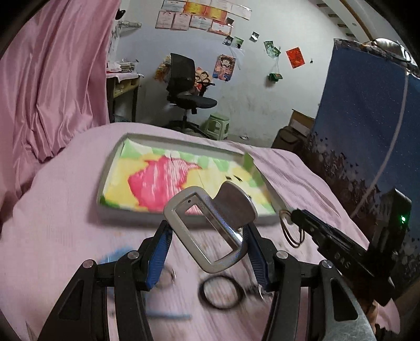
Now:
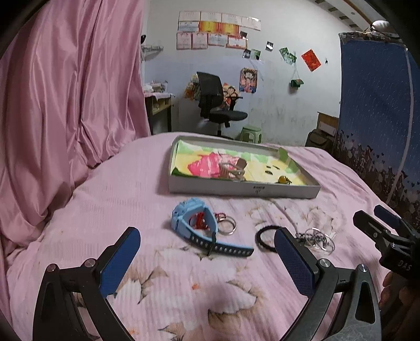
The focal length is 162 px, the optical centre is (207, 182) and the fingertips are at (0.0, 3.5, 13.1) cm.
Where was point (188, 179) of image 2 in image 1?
[117, 211]
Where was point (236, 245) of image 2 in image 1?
[170, 312]
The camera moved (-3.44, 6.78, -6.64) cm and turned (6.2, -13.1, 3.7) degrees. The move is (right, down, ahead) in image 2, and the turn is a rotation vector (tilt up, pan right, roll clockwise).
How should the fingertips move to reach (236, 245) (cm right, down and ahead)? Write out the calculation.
Same point in image 1: (170, 312)
Lens distortion: too large to triangulate
Depth by eye ≈ 17.0 cm
Right of the camera ≈ 3.3 cm
Down from the camera ≈ 7.0 cm
From the fingertips = (right, down, depth) − fingertips = (3.3, 7.0, 17.0) − (0.0, 3.5, 13.1) = (3.3, 3.5, 3.9) cm
Between the fingers? no
